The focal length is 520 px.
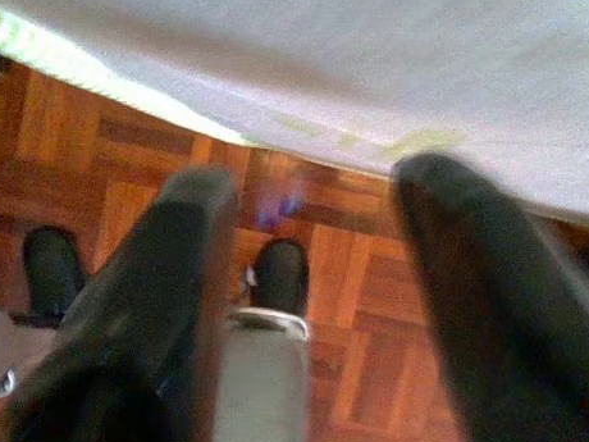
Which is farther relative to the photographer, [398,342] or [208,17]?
[398,342]

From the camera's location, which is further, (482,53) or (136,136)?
(136,136)

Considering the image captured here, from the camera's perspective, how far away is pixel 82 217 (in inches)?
26.95

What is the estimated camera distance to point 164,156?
26.21 inches

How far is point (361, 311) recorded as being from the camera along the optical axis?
0.69 meters

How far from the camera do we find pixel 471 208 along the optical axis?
0.08 metres

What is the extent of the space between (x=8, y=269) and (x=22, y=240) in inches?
1.77

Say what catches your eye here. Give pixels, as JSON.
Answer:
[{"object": "mattress", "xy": [441, 19]}]

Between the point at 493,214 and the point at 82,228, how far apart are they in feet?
2.25

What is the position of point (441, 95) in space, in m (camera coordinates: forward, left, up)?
(0.125, -0.036, 0.031)

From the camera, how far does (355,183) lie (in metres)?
0.66

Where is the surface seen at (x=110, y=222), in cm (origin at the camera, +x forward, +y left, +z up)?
(68.2, 23.8, -0.1)

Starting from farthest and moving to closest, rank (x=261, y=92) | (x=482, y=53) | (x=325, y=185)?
(x=325, y=185)
(x=261, y=92)
(x=482, y=53)

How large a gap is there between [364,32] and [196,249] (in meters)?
0.06

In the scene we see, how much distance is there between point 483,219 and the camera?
0.240ft

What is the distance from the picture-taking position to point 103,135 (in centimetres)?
66.7

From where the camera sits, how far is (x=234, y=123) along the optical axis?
0.751ft

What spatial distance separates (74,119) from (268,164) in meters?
0.25
